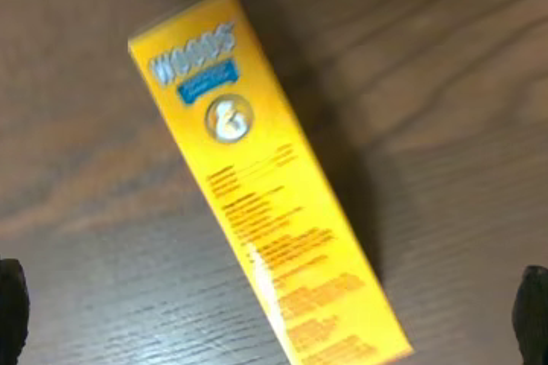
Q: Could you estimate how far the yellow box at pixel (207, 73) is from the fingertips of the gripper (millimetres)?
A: 93 mm
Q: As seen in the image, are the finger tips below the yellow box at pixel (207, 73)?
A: yes
